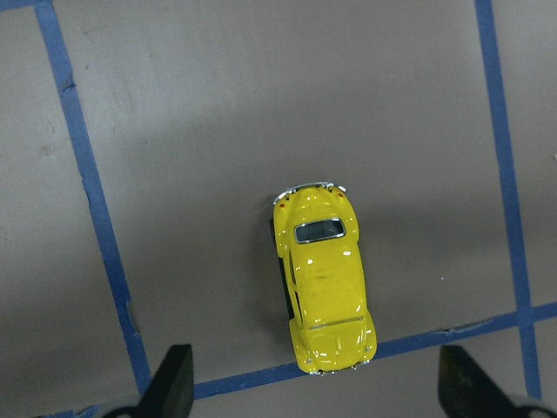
sideways offset of the yellow beetle car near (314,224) from fingertips: right by 0.5 cm
Image vertical correction to aim the gripper at the yellow beetle car: up
the yellow beetle car forward offset from the gripper tips along the gripper's pointing direction: 5.6 cm
